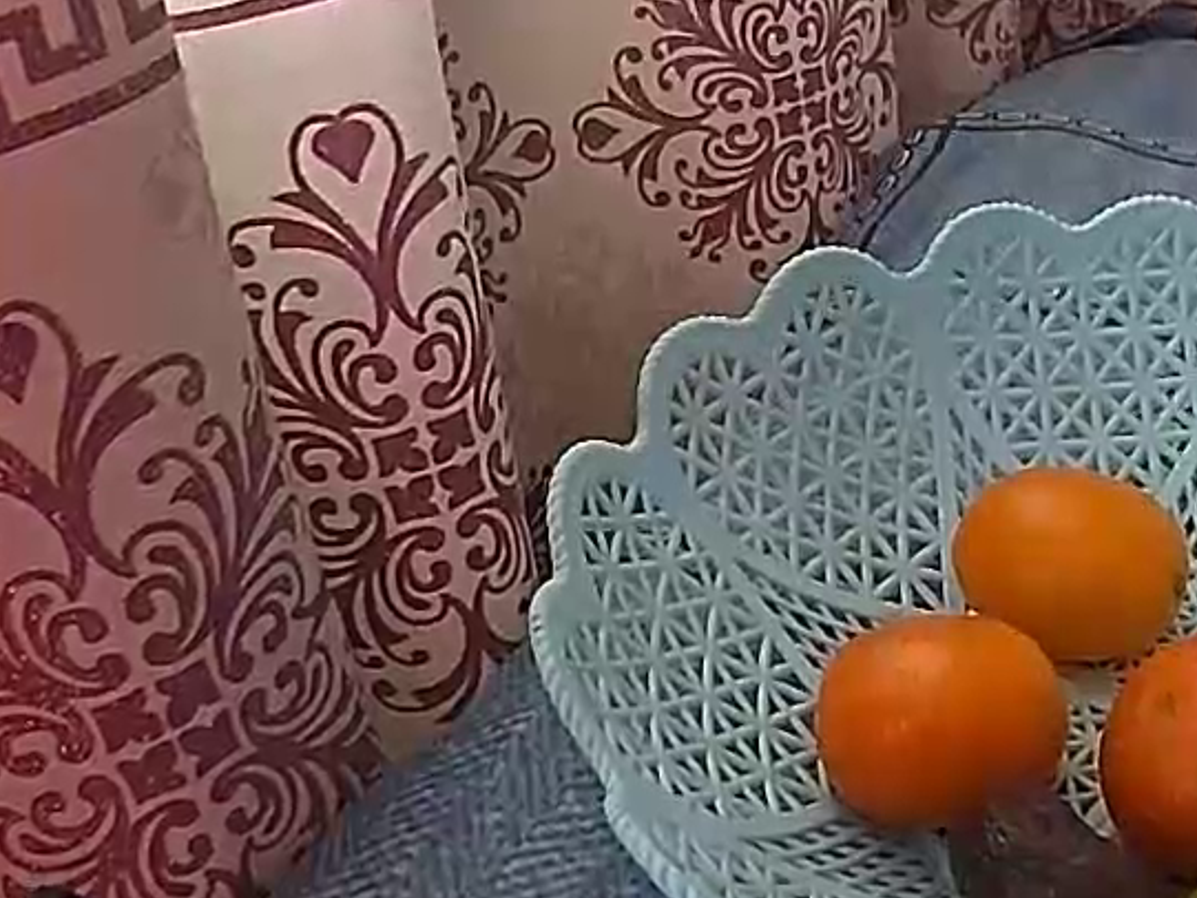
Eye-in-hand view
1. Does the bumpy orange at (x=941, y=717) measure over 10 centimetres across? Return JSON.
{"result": false}
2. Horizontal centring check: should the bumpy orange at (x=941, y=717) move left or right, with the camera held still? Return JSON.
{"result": "left"}
